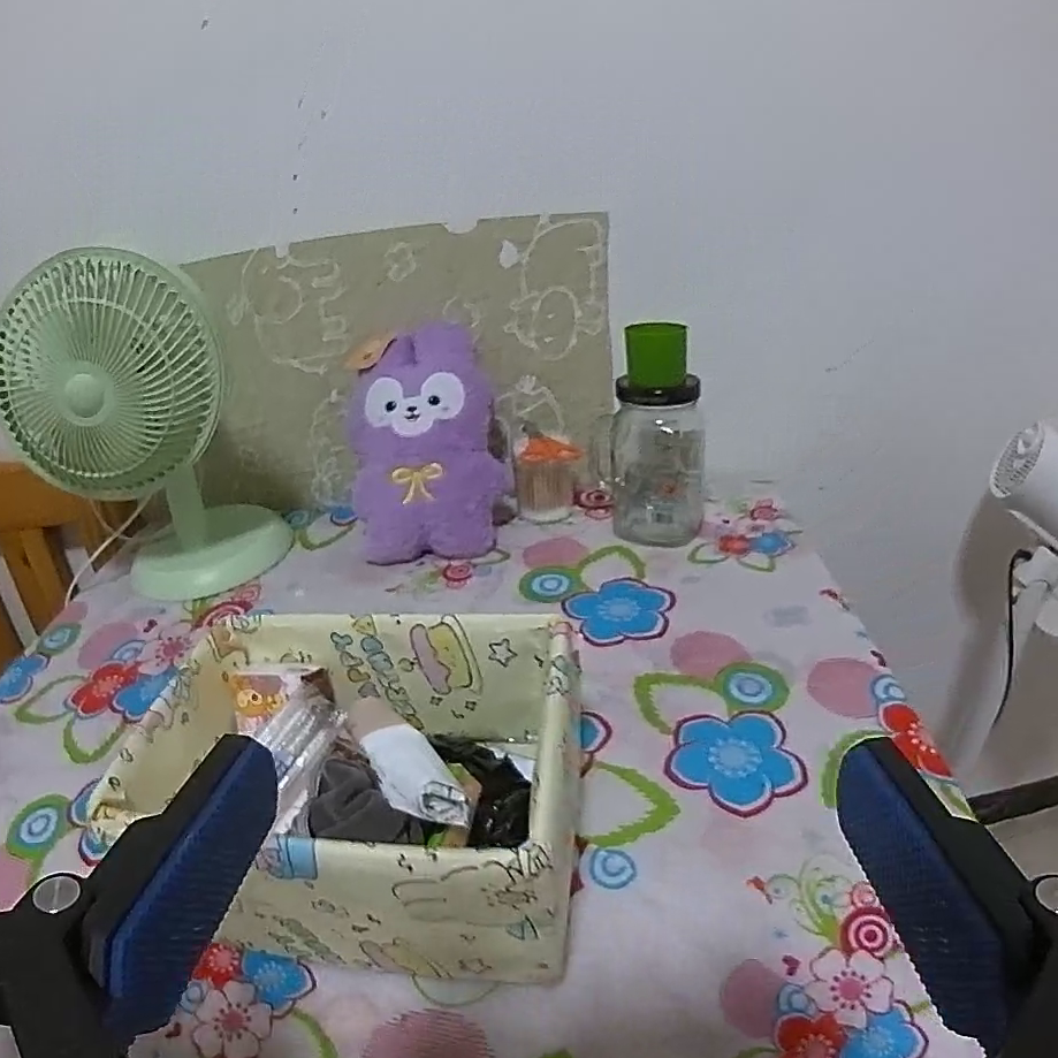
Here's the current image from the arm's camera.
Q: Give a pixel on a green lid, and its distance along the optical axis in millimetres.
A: <657, 357>, 550 millimeters
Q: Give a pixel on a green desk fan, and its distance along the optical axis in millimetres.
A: <124, 413>, 466 millimeters
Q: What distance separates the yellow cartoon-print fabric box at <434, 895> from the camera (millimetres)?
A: approx. 227 millimeters
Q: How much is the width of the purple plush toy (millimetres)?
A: approx. 123 millimeters
